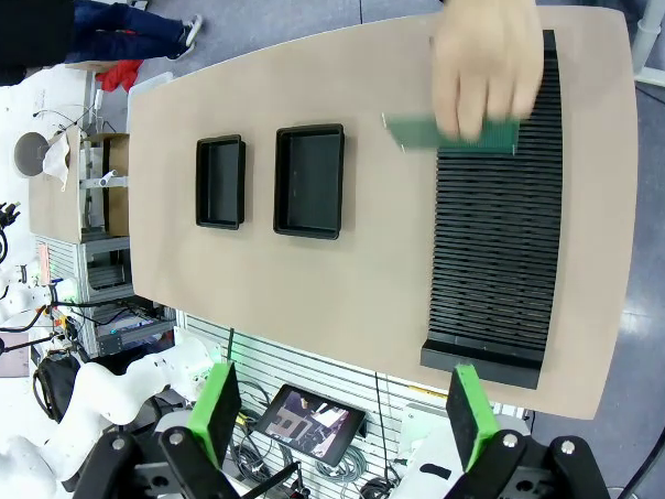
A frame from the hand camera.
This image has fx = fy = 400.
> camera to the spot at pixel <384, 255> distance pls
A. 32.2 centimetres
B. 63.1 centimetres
B
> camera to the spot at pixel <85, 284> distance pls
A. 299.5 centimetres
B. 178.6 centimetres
B
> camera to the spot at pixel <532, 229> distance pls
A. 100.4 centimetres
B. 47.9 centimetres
B
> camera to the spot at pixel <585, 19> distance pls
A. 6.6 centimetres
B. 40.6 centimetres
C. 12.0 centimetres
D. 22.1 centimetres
B
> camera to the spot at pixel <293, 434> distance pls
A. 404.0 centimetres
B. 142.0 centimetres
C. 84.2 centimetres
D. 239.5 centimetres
C
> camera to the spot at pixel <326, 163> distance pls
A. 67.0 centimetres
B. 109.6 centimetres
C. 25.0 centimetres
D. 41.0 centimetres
A
